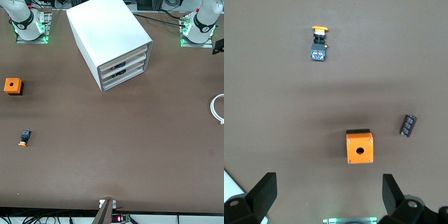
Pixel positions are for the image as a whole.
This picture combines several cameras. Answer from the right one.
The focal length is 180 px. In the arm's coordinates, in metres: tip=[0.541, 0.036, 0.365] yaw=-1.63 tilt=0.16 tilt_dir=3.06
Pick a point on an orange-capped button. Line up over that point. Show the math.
Orange-capped button: at (319, 43)
Spot straight below the gripper: (338, 98)
Offset right in the image ≈ -0.045 m
Offset up in the image ≈ 0.147 m
Image right, in the arm's axes = (cos(yaw), sin(yaw)) = (cos(-1.63), sin(-1.63)) = (-0.059, -0.998)
Image up, in the arm's axes = (-sin(yaw), cos(yaw)) = (0.998, -0.059)
Move = offset right * image right + offset up * image up = -0.045 * (-0.059, -0.998) + 0.147 * (0.998, -0.059) = (0.149, 0.036) m
Goal = tip + move = (0.541, 0.036) + (0.149, 0.036) = (0.690, 0.072) m
Distance to move = sqrt(0.149^2 + 0.036^2) = 0.153 m
Already lined up (within 0.02 m)? 0.153 >= 0.02, so no
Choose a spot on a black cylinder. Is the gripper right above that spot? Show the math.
Black cylinder: at (408, 126)
Spot straight below the gripper: (338, 98)
Offset right in the image ≈ 0.201 m
Offset up in the image ≈ -0.078 m
Image right, in the arm's axes = (cos(yaw), sin(yaw)) = (cos(-1.63), sin(-1.63)) = (-0.059, -0.998)
Image up, in the arm's axes = (-sin(yaw), cos(yaw)) = (0.998, -0.059)
Move = offset right * image right + offset up * image up = 0.201 * (-0.059, -0.998) + (-0.078) * (0.998, -0.059) = (-0.090, -0.196) m
Goal = tip + move = (0.541, 0.036) + (-0.090, -0.196) = (0.451, -0.160) m
Distance to move = sqrt((-0.090)^2 + (-0.196)^2) = 0.216 m
Lined up (within 0.02 m)? 0.216 >= 0.02, so no
